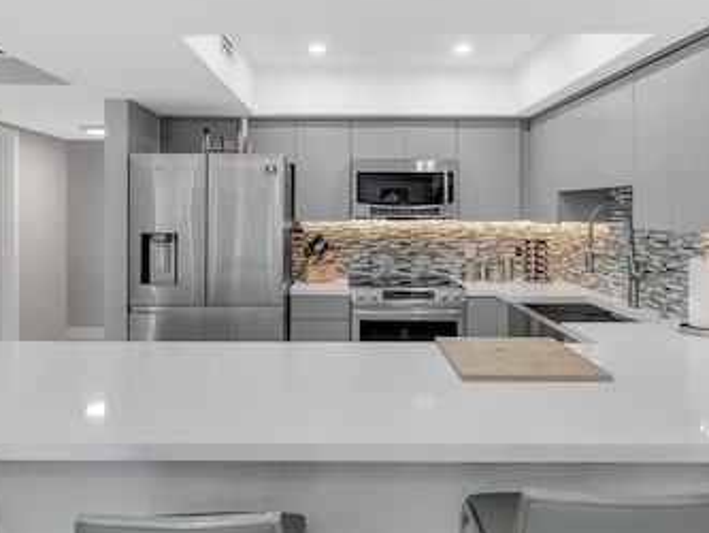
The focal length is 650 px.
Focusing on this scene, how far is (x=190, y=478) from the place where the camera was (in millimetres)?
1850

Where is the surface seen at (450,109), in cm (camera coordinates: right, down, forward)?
(67, -110, 442)

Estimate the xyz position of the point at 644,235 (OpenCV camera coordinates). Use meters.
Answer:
(1.59, -0.18, 3.54)

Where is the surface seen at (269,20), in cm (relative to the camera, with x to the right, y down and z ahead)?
(-29, -85, 217)

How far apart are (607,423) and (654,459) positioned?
150 millimetres

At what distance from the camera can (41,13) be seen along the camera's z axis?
210 cm

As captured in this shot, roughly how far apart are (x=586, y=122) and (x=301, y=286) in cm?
212

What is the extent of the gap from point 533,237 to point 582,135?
1.51 m

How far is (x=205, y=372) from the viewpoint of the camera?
2122 mm

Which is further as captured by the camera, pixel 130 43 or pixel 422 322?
pixel 422 322

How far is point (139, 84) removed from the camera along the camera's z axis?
331 centimetres

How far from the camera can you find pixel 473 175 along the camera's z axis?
4.58 m

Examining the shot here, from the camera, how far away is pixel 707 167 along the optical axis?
232 cm

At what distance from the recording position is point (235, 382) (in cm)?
199

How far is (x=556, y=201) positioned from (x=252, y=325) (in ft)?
6.66

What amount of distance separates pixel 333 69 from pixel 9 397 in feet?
10.5

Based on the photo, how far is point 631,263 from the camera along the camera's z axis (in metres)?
3.53

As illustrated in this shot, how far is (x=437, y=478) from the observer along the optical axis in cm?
187

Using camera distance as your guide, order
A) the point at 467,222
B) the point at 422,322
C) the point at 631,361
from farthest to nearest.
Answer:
the point at 467,222
the point at 422,322
the point at 631,361

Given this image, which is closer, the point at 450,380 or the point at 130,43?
the point at 450,380

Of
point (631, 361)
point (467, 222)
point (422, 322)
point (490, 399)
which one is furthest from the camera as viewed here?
point (467, 222)

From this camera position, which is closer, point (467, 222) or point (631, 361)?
point (631, 361)

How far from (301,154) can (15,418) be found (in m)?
3.16
